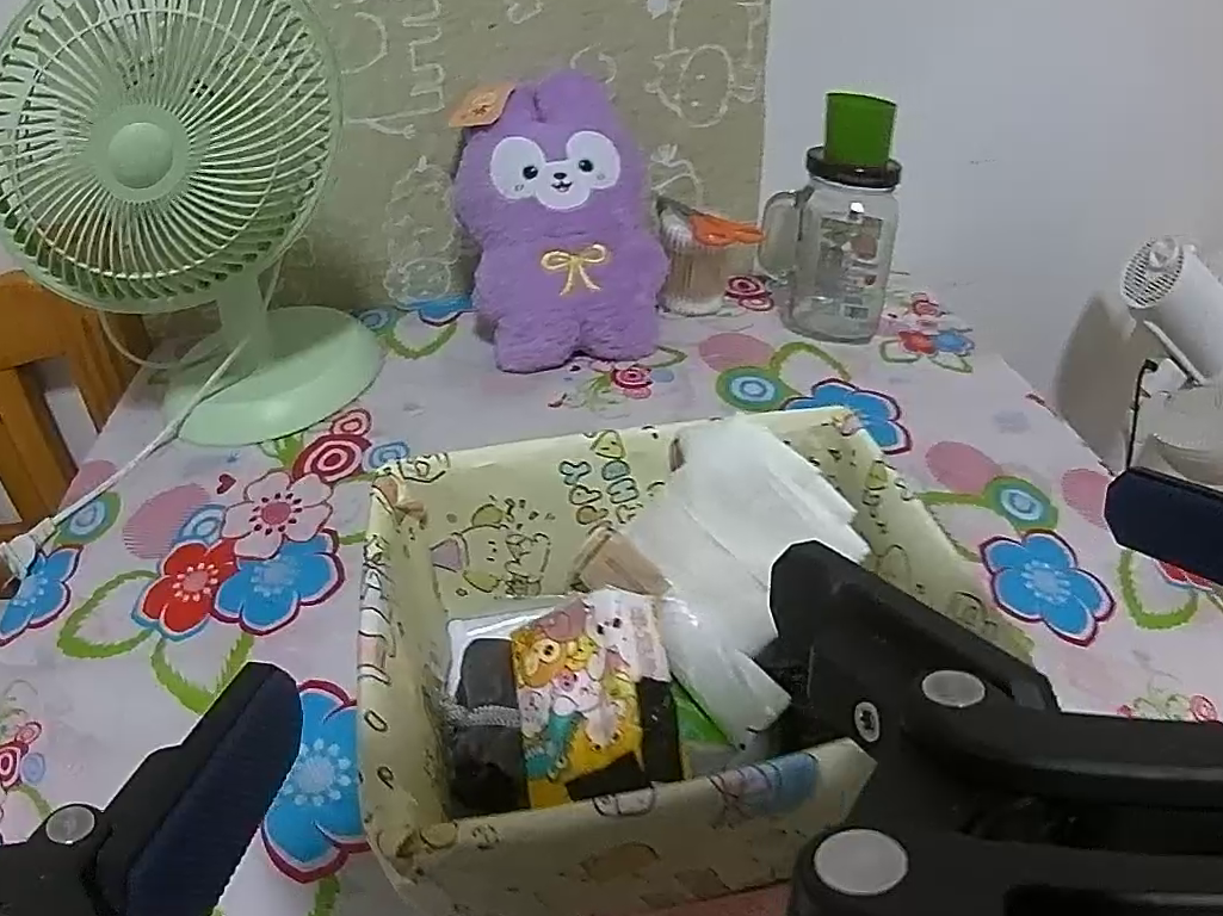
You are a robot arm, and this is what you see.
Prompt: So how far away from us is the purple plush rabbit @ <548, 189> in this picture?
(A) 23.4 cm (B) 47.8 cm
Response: (B)

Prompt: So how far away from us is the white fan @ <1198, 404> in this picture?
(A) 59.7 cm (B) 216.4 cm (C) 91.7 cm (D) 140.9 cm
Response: (A)

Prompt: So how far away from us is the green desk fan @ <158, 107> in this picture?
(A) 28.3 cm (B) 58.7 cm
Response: (A)

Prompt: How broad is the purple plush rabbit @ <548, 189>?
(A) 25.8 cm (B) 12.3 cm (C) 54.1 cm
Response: (B)

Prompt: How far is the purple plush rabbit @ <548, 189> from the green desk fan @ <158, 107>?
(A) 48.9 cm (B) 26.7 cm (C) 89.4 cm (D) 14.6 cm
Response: (B)

